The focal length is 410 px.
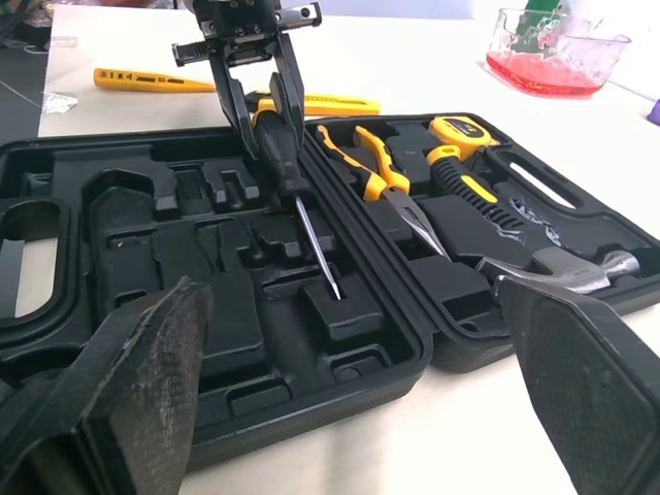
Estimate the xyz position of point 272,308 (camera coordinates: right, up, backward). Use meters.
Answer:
(-0.028, -0.030, -0.202)

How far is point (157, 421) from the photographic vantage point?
0.213 ft

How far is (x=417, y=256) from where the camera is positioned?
238 mm

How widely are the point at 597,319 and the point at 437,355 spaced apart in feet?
0.410

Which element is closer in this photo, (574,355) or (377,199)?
(574,355)

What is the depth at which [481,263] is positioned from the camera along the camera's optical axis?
8.83 inches

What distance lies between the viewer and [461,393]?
0.188 m

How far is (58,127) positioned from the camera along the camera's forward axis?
33.4 centimetres

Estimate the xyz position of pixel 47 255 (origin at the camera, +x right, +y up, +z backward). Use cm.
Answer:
(-15.5, -0.3, -22.1)

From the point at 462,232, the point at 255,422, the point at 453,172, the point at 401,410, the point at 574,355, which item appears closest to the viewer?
the point at 574,355

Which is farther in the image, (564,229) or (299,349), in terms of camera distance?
(564,229)

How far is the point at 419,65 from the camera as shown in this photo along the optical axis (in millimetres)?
586

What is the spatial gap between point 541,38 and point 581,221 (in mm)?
396

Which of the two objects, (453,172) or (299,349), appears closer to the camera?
(299,349)

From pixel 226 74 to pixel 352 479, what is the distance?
0.240 m

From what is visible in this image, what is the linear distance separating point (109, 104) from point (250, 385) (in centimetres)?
33.0

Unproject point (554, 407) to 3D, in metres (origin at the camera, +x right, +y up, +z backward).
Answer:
(0.043, -0.030, -0.077)

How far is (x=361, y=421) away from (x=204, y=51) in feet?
0.798

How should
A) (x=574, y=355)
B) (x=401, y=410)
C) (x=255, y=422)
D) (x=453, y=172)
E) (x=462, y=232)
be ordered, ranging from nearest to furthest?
(x=574, y=355), (x=255, y=422), (x=401, y=410), (x=462, y=232), (x=453, y=172)

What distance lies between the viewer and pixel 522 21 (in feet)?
1.929

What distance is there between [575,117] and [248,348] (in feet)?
1.741

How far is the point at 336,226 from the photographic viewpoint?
23.6 centimetres

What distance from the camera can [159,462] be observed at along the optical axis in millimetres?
65
